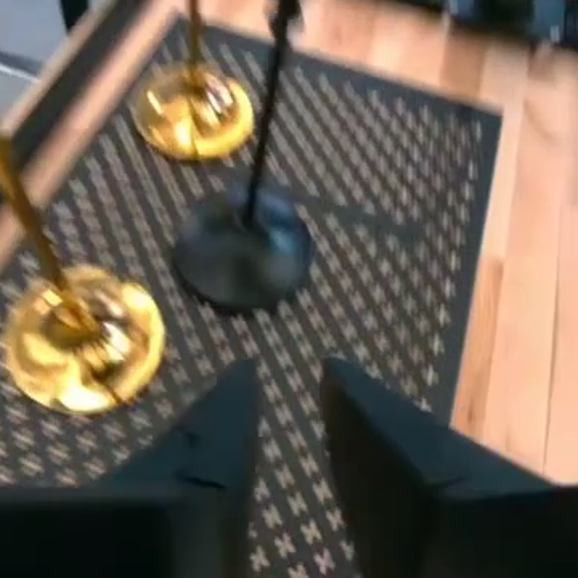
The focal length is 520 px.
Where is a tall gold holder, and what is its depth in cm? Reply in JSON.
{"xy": [190, 103], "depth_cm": 29.0}
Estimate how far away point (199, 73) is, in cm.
30.5
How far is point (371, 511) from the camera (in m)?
0.076
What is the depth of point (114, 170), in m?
0.288
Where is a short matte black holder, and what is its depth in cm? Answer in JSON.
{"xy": [244, 248], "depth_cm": 25.6}
